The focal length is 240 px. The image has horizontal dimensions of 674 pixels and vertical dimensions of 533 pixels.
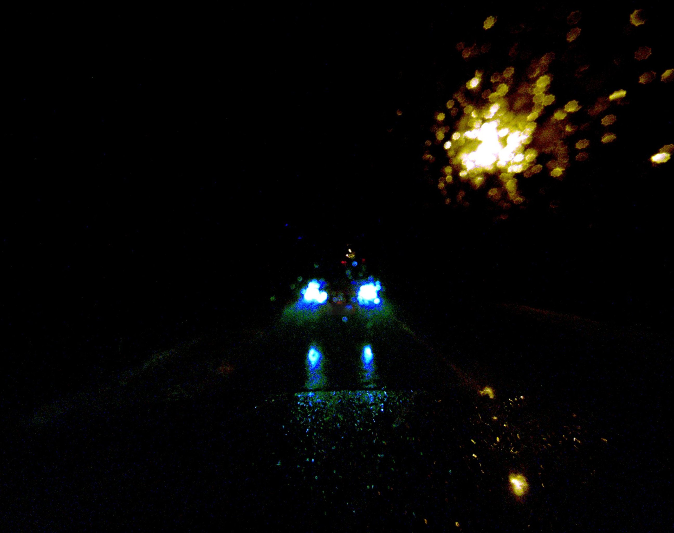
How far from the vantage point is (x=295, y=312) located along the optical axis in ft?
29.1

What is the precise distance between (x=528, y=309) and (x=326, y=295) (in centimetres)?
757

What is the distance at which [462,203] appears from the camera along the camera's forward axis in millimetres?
13413

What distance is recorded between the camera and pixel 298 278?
94.8 feet

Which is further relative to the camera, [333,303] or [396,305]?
[396,305]

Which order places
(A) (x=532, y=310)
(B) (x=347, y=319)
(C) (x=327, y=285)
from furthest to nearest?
(A) (x=532, y=310) → (C) (x=327, y=285) → (B) (x=347, y=319)

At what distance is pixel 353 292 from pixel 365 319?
748 mm

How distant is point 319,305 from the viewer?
19.5 ft

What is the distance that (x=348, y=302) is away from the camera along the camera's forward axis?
5970 millimetres

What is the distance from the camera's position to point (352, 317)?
19.4 ft

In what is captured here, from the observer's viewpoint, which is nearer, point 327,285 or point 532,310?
point 327,285

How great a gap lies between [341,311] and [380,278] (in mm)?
23067

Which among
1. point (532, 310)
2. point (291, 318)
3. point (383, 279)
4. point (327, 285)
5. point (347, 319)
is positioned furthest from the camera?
point (383, 279)

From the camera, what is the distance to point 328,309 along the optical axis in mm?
5876

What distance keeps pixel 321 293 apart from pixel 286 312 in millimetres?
3026

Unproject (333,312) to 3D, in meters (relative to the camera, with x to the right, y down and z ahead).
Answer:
(-0.11, 1.06, 5.80)

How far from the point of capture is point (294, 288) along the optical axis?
1777 cm

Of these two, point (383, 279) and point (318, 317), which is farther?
point (383, 279)

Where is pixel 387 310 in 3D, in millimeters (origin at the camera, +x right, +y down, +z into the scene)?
(1791, 1516, 8691)

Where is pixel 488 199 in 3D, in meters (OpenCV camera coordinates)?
(7.33, -3.39, 11.56)

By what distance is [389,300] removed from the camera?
1116 cm

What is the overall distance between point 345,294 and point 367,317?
30.6 inches

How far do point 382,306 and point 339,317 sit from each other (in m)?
4.10
